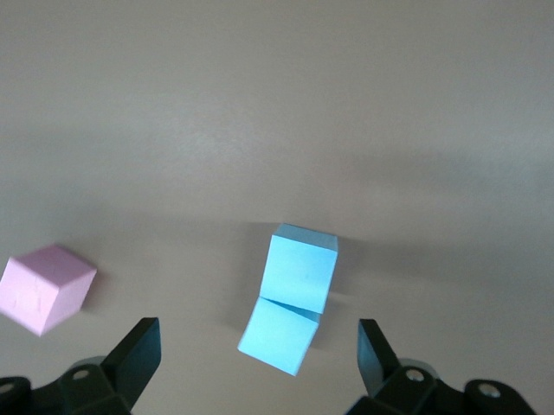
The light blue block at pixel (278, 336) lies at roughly 12.3 inches from the camera.
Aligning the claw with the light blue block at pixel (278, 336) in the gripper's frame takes 0.3 inches right and 2.7 inches down.
